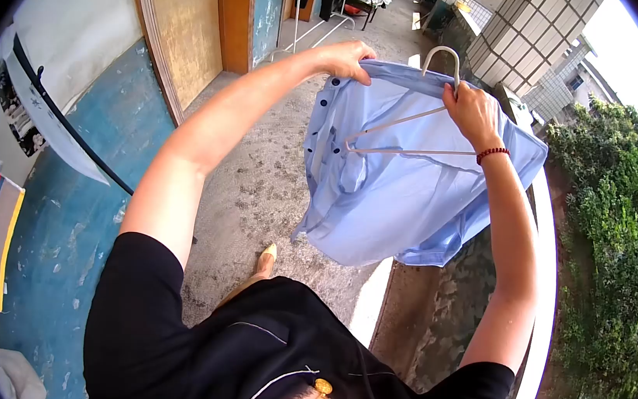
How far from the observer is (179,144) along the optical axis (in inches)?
7.93

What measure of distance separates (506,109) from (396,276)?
1.32m

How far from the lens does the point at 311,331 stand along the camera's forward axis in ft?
0.91

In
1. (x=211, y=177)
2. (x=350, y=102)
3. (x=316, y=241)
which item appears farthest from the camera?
(x=211, y=177)

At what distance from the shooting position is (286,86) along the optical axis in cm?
26.1

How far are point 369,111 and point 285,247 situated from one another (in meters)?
1.09

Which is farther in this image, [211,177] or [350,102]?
[211,177]

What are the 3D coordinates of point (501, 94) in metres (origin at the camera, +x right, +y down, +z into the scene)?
(1.206, -0.725, 1.132)

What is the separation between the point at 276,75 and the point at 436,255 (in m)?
0.62

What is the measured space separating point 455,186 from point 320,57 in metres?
0.39

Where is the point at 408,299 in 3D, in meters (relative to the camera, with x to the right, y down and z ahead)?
(0.602, 0.664, 1.421)

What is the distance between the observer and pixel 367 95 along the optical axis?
0.39 meters

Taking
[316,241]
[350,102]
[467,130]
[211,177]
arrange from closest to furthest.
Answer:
[467,130]
[350,102]
[316,241]
[211,177]

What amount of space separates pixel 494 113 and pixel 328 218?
1.781 feet

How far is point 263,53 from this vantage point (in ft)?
6.21

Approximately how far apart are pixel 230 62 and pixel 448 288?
2403mm

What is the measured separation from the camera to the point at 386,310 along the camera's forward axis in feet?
4.48

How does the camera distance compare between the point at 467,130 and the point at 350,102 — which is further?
the point at 350,102

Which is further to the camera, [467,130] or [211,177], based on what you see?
[211,177]

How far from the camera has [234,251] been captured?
4.318 ft

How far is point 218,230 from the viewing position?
1345mm

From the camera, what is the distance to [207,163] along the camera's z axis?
0.24 metres

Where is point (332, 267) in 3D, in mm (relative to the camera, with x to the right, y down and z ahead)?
(84, 417, 1420)
